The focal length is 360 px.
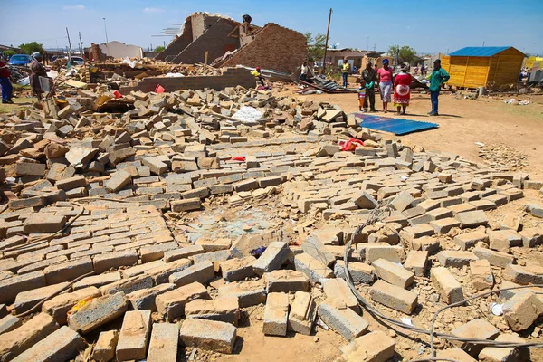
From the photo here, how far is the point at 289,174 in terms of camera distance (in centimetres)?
610

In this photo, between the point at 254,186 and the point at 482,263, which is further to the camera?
the point at 254,186

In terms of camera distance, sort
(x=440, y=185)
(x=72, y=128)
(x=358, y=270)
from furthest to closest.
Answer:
(x=72, y=128), (x=440, y=185), (x=358, y=270)

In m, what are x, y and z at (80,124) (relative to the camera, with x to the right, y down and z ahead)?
(-4.59, -1.36, 8.60)

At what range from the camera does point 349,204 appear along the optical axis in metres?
4.73

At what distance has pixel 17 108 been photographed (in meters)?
11.9

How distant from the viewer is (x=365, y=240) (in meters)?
3.87

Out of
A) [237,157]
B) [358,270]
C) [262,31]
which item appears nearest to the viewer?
[358,270]

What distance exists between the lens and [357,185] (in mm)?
5465

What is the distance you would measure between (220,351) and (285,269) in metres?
1.12

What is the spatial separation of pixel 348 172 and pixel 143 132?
4749 mm

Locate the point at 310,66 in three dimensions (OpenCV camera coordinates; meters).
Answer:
(2.88, -8.38, 26.11)

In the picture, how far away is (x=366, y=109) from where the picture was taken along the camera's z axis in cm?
1214

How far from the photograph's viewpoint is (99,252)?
3.71 meters

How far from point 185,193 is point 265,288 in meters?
2.77

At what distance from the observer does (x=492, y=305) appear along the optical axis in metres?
2.96

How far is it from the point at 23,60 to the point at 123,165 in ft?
88.8

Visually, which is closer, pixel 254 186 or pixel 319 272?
pixel 319 272

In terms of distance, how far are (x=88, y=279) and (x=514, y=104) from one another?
1657 centimetres

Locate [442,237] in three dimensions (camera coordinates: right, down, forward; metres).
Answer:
(1.90, 0.63, 3.96)

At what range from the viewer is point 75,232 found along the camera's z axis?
4211 mm

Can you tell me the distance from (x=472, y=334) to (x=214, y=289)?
207 centimetres

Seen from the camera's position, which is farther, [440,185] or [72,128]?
[72,128]
